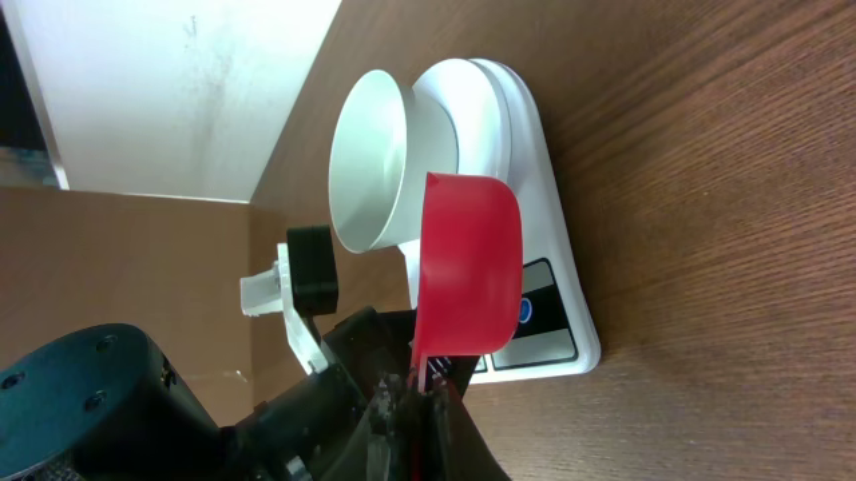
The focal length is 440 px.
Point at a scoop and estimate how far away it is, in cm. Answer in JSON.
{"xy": [471, 266], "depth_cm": 10.8}
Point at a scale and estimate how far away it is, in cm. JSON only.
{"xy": [476, 87], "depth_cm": 26.6}
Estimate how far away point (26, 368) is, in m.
0.142
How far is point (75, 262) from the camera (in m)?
0.854
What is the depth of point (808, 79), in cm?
15.9
